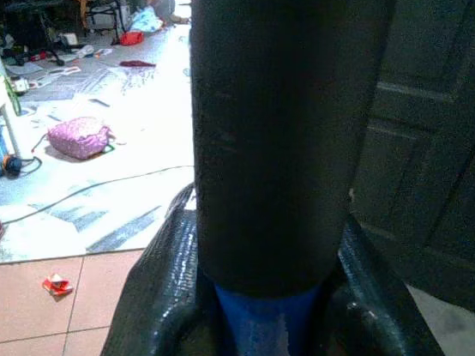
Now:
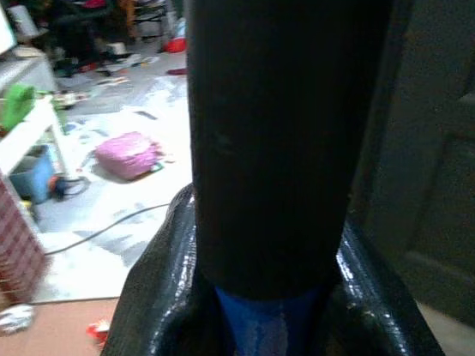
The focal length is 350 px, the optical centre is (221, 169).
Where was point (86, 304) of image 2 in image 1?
[41, 263]
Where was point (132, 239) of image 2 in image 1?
[84, 209]
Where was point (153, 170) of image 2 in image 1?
[105, 150]
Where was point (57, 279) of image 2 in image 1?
[14, 243]
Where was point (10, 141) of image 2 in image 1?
out of view
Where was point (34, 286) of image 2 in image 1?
out of view
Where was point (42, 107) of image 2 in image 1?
out of view
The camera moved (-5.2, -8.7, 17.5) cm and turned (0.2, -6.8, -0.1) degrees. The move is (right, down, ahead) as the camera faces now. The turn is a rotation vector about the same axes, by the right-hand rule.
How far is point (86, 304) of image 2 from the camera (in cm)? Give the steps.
Same point in image 1: (41, 263)
Lens distortion: small
Corrected for the turn = (41, 263) rotated by (-0.2, 6.8, 0.1) degrees = (90, 259)
Shift in y = 259 - 304 = -45 px
Pixels from centre = 259 - 169 = 90 px
Depth = (focal length × move down - pixels from centre × move ahead) / shift = (350 × (-8.7) - 90 × 17.5) / (-45) = (-3045 - 1575) / (-45) = -4620 / (-45) = 102.7 cm
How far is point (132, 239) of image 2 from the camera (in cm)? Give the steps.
Same point in image 1: (84, 209)
Lens distortion: small
Corrected for the turn = (84, 209) rotated by (-0.2, 6.8, 0.1) degrees = (130, 209)
Shift in y = 209 - 239 = -30 px
Pixels from centre = 209 - 169 = 40 px
Depth = (focal length × move down - pixels from centre × move ahead) / shift = (350 × (-8.7) - 40 × 17.5) / (-30) = (-3045 - 700) / (-30) = -3745 / (-30) = 124.8 cm
